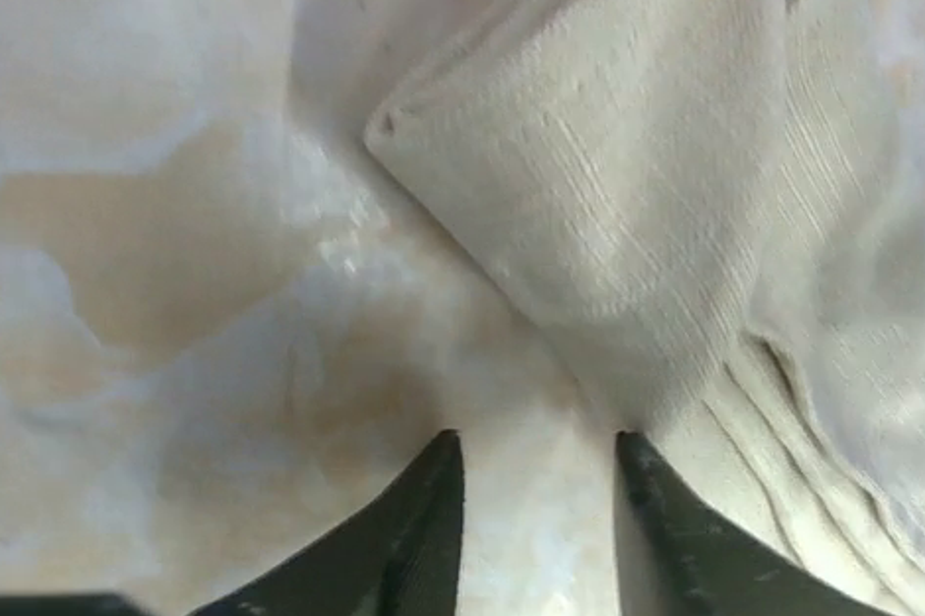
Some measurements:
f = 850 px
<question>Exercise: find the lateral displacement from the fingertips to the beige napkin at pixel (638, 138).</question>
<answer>16 mm right</answer>
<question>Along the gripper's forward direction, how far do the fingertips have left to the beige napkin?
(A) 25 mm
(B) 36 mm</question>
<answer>B</answer>
